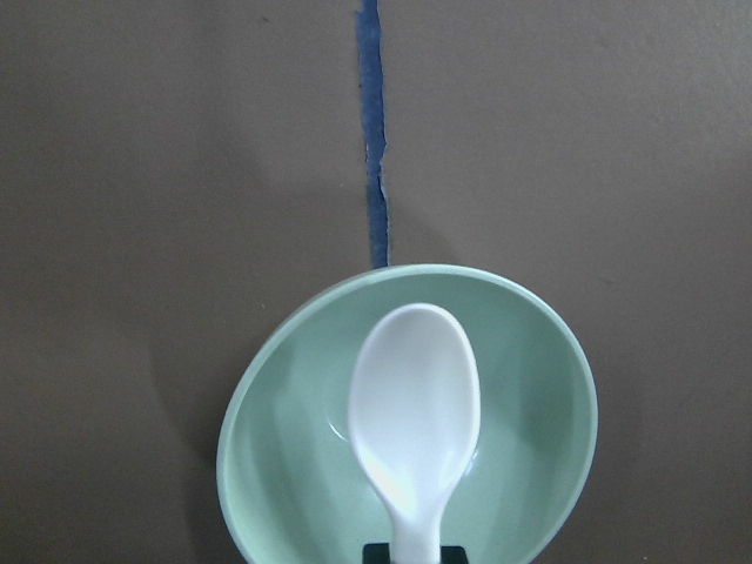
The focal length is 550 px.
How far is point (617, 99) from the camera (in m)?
0.23
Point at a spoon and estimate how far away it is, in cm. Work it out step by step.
Location: (413, 410)
Opposite edges: (349, 433), (478, 433)
Apparent size = 478 − 349 = 129 px
True size ≈ 3.4 cm
Depth = focal length × true size / apparent size = 550 × 3.4 / 129 = 14.5 cm
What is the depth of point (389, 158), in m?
0.22
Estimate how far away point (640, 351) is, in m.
0.27
